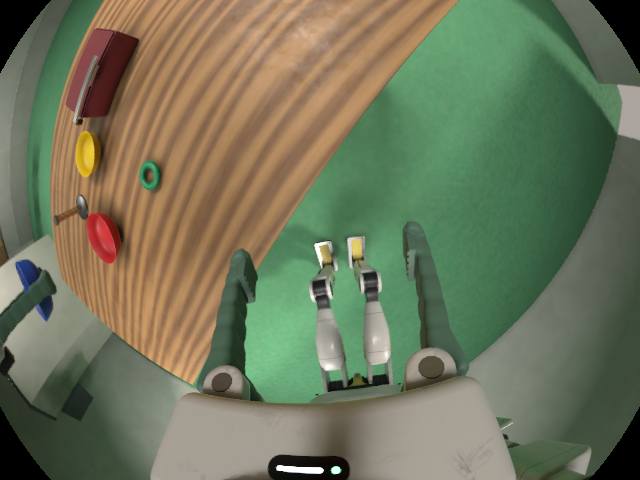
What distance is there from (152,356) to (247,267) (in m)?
1.08

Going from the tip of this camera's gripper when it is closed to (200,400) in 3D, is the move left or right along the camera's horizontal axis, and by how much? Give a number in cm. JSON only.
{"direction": "left", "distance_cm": 4.3}

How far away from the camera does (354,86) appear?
313 millimetres

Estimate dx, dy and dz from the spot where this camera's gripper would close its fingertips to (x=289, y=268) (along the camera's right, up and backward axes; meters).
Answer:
(-0.213, -0.184, -1.283)

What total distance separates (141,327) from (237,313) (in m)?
0.90

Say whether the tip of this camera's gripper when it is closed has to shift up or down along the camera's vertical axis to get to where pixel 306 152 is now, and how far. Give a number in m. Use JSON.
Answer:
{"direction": "up", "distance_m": 0.167}

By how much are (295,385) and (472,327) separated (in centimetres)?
209.0

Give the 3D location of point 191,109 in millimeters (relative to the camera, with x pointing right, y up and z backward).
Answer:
(-256, 260, -326)

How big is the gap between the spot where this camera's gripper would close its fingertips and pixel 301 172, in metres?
0.25

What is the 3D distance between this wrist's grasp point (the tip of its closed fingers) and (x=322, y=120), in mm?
276

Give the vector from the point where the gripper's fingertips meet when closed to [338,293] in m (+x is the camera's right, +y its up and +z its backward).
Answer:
(0.129, -0.378, -1.364)

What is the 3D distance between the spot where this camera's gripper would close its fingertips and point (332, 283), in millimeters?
841

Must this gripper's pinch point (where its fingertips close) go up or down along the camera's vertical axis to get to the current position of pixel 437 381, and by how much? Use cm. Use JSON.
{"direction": "down", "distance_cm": 3.5}

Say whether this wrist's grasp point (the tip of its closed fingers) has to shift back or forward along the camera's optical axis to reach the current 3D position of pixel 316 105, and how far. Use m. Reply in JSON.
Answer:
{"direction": "forward", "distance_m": 0.154}

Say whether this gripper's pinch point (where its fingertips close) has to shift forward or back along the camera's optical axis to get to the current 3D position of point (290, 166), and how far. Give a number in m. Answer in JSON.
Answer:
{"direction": "forward", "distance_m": 0.202}

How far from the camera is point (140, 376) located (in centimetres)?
201.7

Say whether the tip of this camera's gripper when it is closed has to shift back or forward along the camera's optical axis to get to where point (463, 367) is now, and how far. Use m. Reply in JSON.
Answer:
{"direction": "back", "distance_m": 0.121}

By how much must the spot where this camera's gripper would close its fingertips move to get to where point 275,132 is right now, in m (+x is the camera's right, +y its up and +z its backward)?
(-0.085, 0.203, -0.176)

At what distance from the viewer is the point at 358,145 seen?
3.666ft

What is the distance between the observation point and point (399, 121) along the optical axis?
1.04m
